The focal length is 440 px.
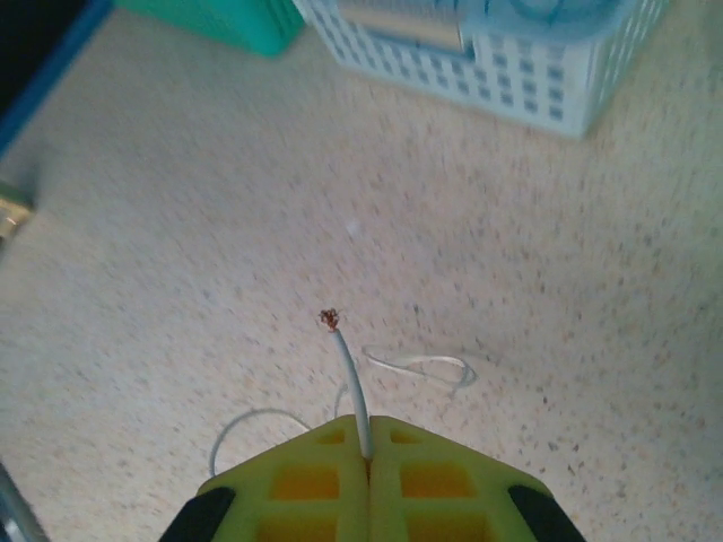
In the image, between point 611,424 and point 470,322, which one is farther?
point 470,322

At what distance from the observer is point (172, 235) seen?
35.0 centimetres

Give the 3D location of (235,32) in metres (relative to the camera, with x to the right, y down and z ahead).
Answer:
(-0.100, -0.192, 0.345)

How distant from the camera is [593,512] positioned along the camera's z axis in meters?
0.192

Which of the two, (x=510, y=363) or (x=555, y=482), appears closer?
(x=555, y=482)

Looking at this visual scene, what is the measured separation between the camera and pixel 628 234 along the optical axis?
0.226m

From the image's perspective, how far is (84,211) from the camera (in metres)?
0.404

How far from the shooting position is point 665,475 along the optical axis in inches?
7.39

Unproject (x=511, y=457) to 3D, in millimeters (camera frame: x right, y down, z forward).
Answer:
(71, 88, 211)

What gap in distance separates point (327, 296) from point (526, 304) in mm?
118

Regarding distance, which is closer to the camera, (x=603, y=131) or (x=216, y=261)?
(x=603, y=131)

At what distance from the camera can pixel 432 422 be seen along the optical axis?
0.754 ft

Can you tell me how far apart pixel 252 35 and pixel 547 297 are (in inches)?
11.57

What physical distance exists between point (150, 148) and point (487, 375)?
35.1 centimetres

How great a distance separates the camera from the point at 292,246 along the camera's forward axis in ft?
0.993

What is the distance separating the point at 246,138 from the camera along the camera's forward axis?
357 mm

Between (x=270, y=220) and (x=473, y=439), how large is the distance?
0.197m

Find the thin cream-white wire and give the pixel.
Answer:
(353, 385)
